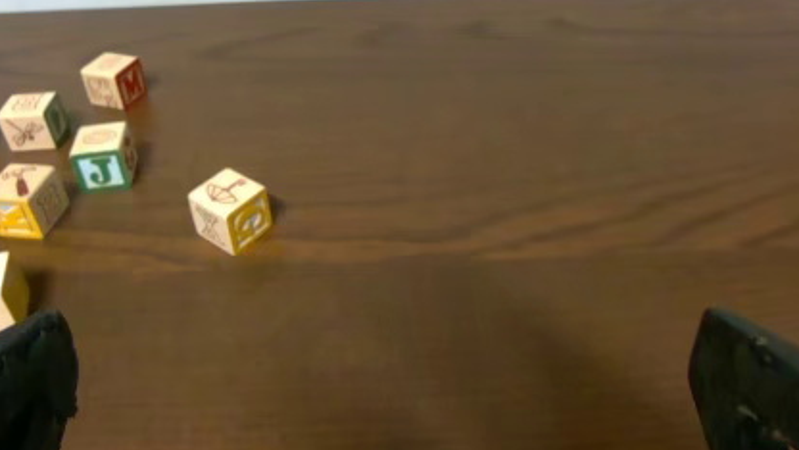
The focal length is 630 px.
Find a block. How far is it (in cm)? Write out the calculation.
Position in the image: (231, 206)
Edge pixels: (202, 235), (260, 184)
Size in the image = sqrt((260 - 202)^2 + (235 - 184)^2) = 77 px
True size: about 4.3 cm
Depth = focal length * true size / size in the image = 630 * 4.3 / 77 = 35.2 cm
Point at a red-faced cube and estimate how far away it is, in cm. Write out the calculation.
Position in the image: (116, 83)
Edge pixels: (106, 52), (122, 108)
Size in the image = sqrt((122 - 106)^2 + (108 - 52)^2) = 58 px
True size: about 4.3 cm
Depth = focal length * true size / size in the image = 630 * 4.3 / 58 = 46.7 cm
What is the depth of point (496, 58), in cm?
50.3
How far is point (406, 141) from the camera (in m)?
0.416
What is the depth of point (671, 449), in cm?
24.4
